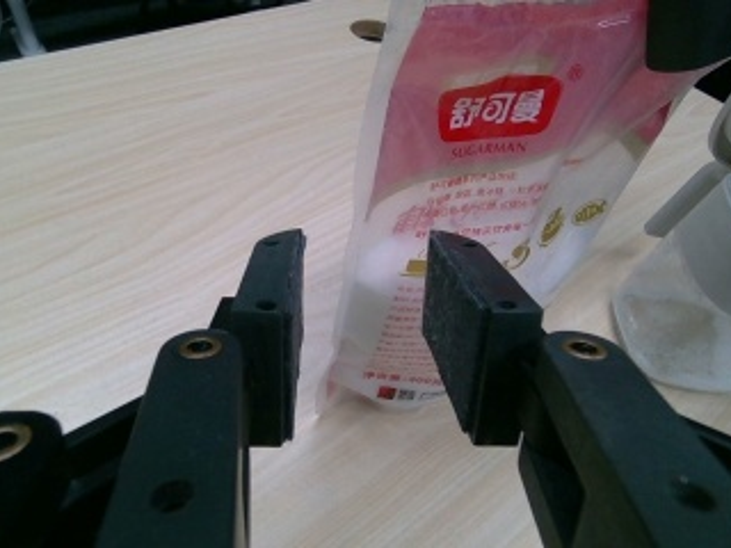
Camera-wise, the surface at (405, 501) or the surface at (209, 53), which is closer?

The surface at (405, 501)

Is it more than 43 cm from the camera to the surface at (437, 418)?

No

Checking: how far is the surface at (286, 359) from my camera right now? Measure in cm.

8.2 cm

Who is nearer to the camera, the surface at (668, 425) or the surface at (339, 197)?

The surface at (668, 425)

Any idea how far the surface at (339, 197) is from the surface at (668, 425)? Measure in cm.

30.3 cm

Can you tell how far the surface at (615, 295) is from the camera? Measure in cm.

32.8 cm

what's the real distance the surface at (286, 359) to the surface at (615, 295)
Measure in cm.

30.1 cm

